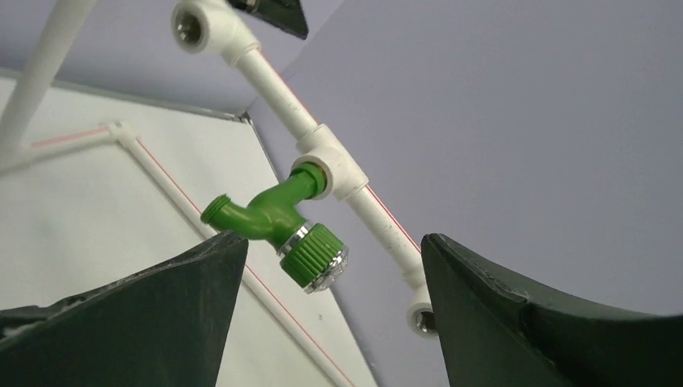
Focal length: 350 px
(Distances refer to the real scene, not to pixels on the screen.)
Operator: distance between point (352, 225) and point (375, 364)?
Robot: Roughly 30.1 cm in a straight line.
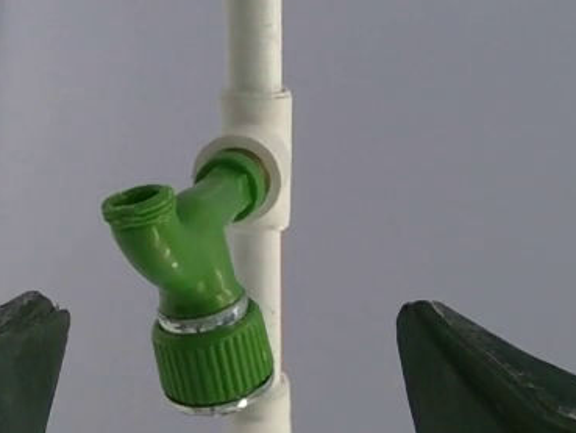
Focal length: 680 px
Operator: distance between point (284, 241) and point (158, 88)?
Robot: Roughly 21.9 cm in a straight line.
